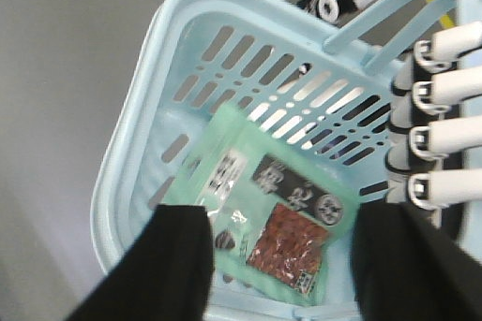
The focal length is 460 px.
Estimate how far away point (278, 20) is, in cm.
34.1
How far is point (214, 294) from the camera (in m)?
0.28
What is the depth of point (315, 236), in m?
0.46
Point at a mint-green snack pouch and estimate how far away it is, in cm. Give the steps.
Location: (277, 208)
Edge pixels: (186, 159), (325, 258)
Size in the image = √((325 − 186)² + (258 − 159)²) = 171 px
Physical size ≈ 17.0 cm
Distance = focal length × physical size / size in the image = 460 × 17.0 / 171 = 45.7 cm
